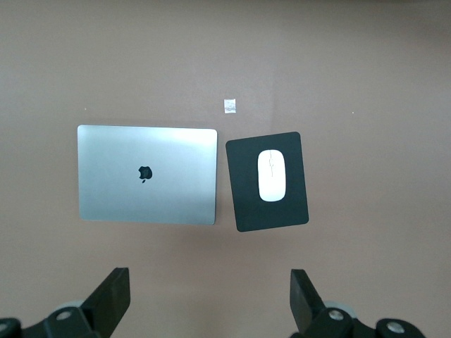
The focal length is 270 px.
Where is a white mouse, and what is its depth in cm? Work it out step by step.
Pixel: (271, 162)
Endpoints: (270, 149), (273, 200)
Span in pixels = sqrt((273 - 270)^2 + (200 - 149)^2) = 51 px
True span ≈ 11.4 cm
Depth = focal length * true span / span in pixels = 270 * 11.4 / 51 = 60.4 cm
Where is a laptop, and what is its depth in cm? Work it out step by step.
Pixel: (143, 174)
Endpoints: (78, 172), (215, 177)
Span in pixels = sqrt((215 - 78)^2 + (177 - 172)^2) = 137 px
True span ≈ 30.5 cm
Depth = focal length * true span / span in pixels = 270 * 30.5 / 137 = 60.1 cm
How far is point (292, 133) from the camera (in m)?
0.591
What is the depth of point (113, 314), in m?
0.131
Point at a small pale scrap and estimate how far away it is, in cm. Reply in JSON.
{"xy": [229, 102], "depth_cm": 58.7}
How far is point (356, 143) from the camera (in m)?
0.593
